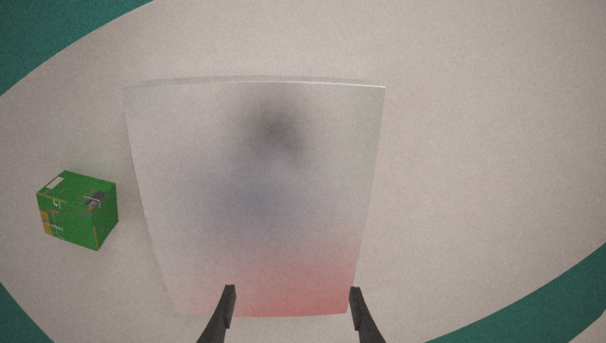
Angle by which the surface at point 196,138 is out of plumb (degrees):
90
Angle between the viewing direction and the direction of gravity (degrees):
25
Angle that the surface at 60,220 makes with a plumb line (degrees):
90
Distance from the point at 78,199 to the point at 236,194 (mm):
136
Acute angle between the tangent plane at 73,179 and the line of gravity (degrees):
0
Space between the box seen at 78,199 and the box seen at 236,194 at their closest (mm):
41
